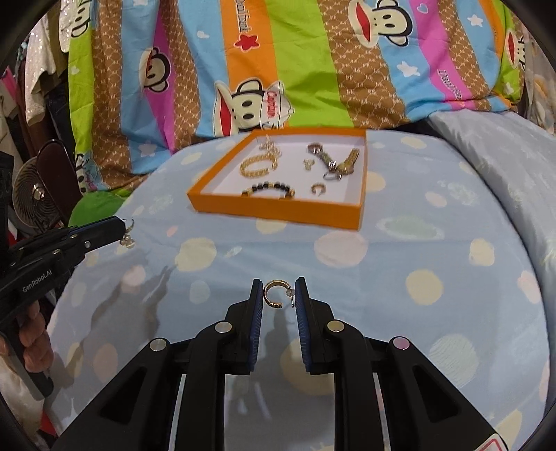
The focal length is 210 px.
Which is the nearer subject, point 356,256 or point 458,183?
point 356,256

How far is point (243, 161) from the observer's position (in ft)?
1.156

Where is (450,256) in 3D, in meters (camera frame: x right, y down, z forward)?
(0.161, 0.022, 0.154)

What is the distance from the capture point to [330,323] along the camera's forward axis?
79 mm

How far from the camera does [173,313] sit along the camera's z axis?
176 millimetres

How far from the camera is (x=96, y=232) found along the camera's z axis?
0.119 metres

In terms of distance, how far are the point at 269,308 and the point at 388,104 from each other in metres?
0.469

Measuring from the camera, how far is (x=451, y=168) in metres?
0.241

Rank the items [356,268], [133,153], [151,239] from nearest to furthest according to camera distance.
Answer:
[356,268], [151,239], [133,153]

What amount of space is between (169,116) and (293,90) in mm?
407

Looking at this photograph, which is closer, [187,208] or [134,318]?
[134,318]

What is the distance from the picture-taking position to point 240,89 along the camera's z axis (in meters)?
0.457

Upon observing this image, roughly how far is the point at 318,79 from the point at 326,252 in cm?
46.1

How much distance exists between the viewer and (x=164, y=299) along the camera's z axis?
0.189 m

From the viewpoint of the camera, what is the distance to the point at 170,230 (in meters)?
0.263

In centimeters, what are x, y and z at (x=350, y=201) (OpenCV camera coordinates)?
(8.0, -3.6, 23.1)

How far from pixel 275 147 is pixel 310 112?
0.210 meters
